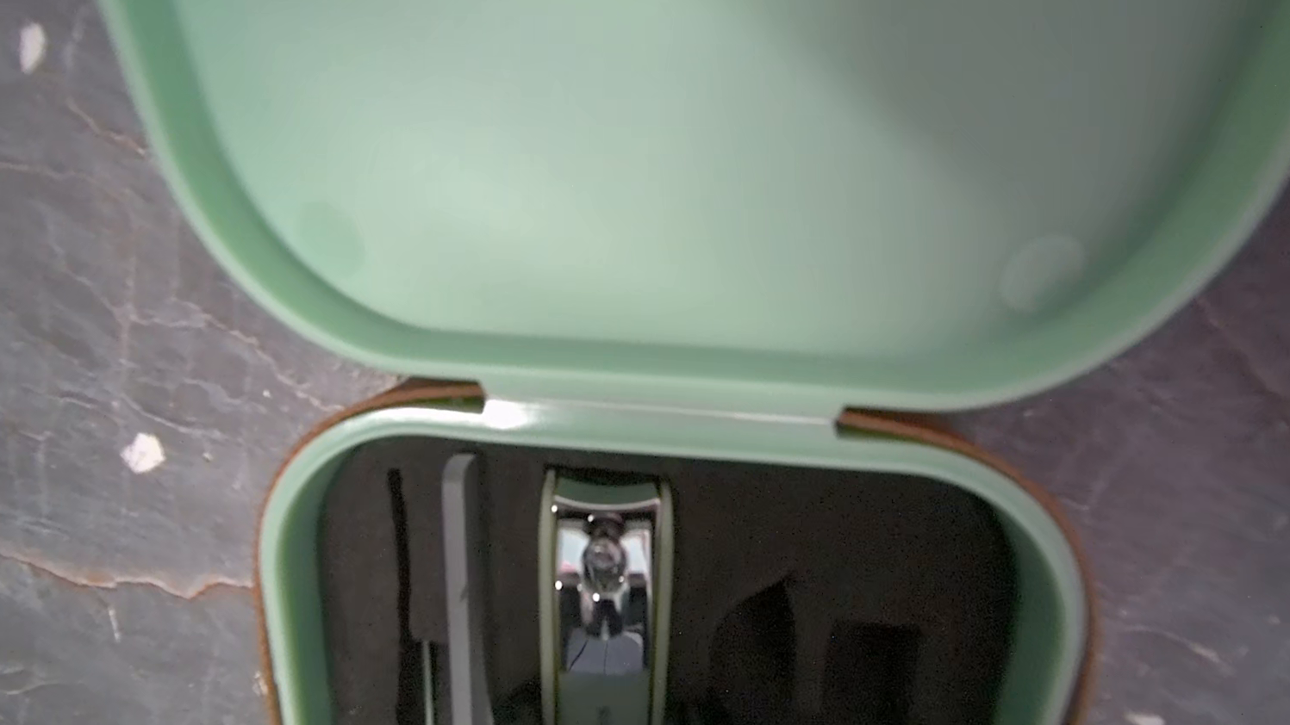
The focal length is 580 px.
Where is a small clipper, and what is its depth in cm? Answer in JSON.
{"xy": [605, 524], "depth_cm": 8.1}
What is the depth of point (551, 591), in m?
0.084
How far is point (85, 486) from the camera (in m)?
0.106
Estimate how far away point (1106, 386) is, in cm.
8.3
